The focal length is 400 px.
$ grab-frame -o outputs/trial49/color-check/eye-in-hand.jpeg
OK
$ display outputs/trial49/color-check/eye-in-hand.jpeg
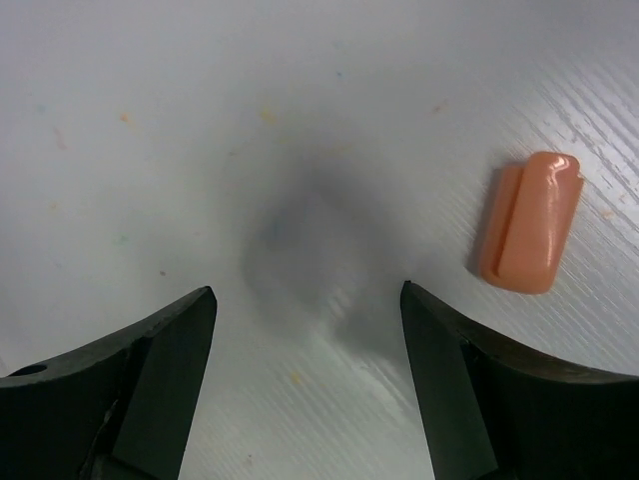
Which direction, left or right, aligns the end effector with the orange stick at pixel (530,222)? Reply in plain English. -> To center on the orange stick at pixel (530,222), the arm must translate right.
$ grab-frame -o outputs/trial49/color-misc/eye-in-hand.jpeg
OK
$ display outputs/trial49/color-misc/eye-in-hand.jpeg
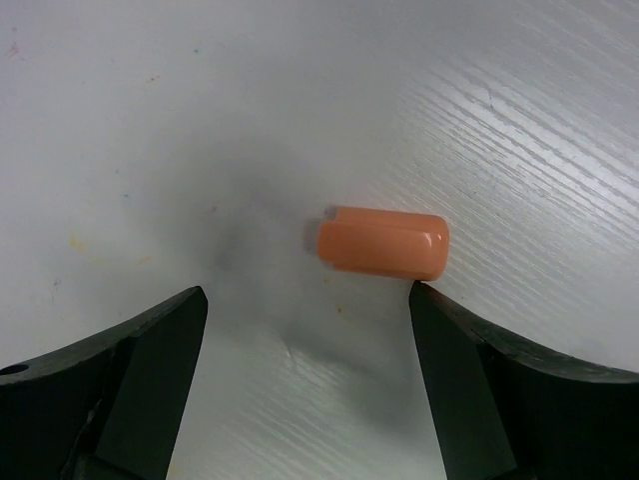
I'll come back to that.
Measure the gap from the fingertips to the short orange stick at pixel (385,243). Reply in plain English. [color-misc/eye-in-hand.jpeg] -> The gap between the jaw tips and the short orange stick at pixel (385,243) is about 3.7 centimetres.
